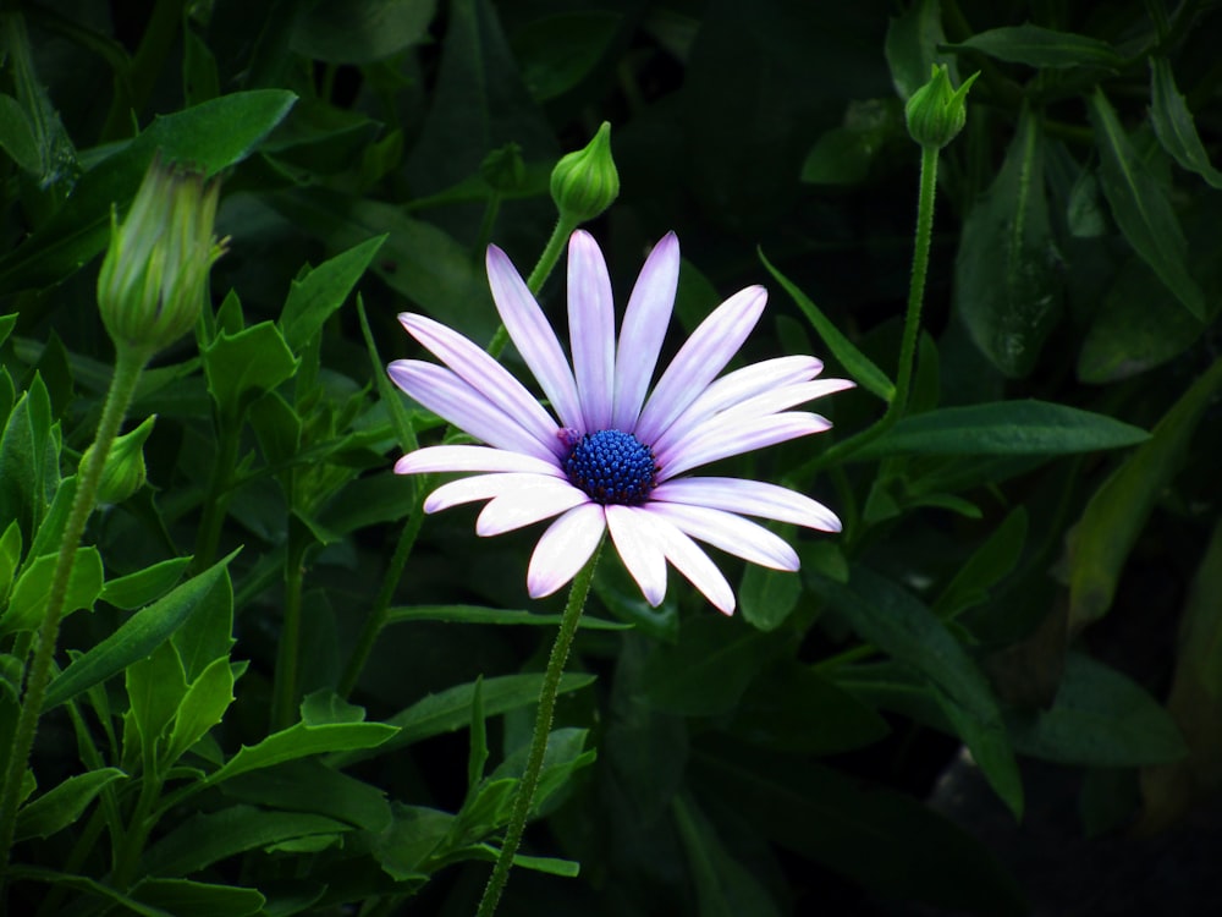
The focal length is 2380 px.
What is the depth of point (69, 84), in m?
0.52
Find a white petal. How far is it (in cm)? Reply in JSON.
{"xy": [645, 330], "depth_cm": 34.5}
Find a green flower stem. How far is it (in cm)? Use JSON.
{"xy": [420, 484], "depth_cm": 36.8}
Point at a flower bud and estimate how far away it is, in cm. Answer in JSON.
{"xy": [159, 259], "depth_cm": 27.8}
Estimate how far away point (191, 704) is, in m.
0.34
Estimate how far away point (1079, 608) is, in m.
0.48
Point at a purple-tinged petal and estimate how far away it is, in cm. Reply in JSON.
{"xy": [590, 328], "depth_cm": 33.9}
